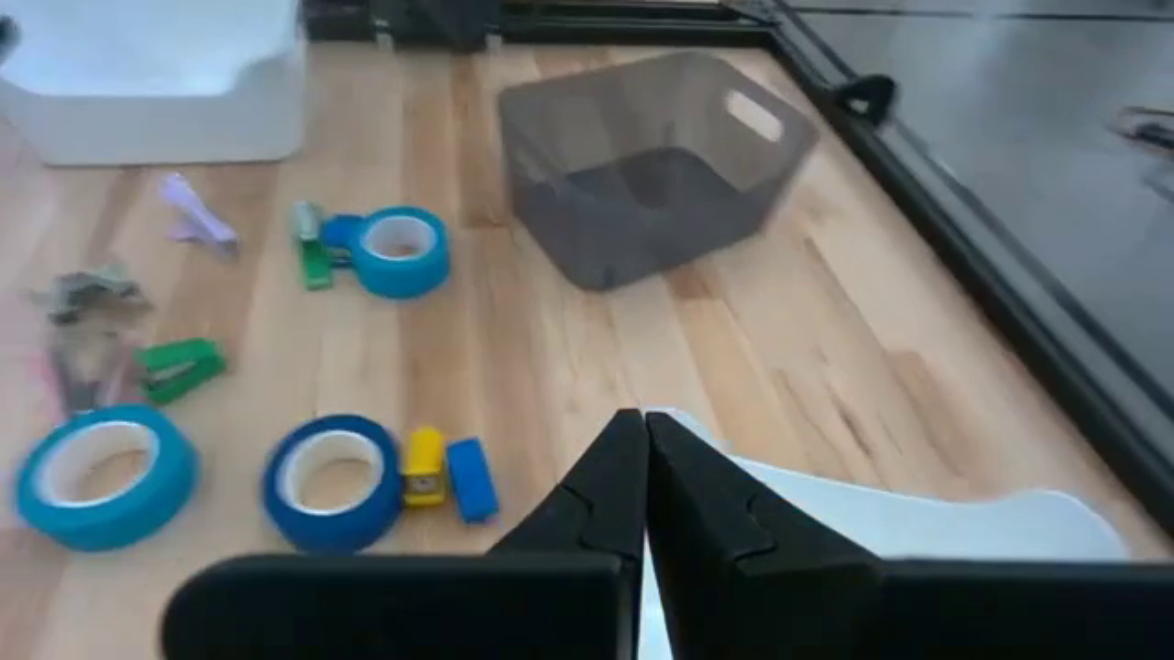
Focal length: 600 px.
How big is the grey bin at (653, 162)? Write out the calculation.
Physical size ~ 21.5 cm
Opposite edges: (513, 197), (815, 135)
Size in pixels = sqrt((815 - 513)**2 + (197 - 135)**2) = 308 px
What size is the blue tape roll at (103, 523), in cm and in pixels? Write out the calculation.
Physical size ~ 6.5 cm
Opposite edges: (56, 429), (156, 529)
Size in pixels = sqrt((156 - 56)**2 + (529 - 429)**2) = 141 px
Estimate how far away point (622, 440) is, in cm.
8.9
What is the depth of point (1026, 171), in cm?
235.8
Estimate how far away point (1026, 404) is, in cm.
37.5
